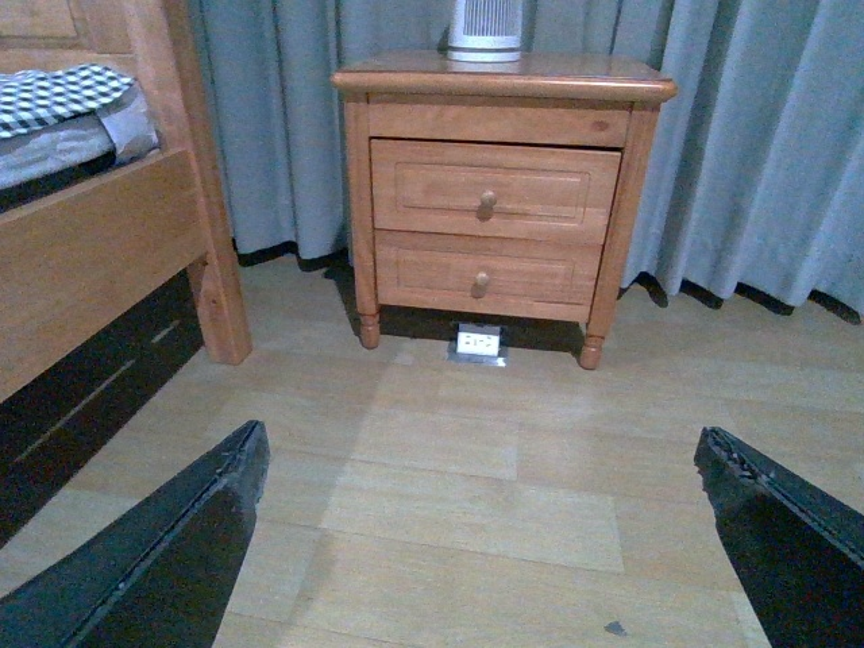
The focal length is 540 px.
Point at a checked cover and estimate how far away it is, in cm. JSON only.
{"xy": [37, 100], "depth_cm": 60.3}
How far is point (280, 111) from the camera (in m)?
1.147
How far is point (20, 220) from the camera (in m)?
0.535
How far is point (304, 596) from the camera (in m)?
0.616
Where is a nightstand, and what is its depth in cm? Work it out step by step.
Location: (496, 174)
Endpoints: (350, 189), (634, 215)
Size in the image = √((634 - 350)² + (215 - 189)²) = 285 px
Physical size ≈ 44.4 cm
Distance from the camera = focal length × physical size / size in the image = 540 × 44.4 / 285 = 84.1 cm
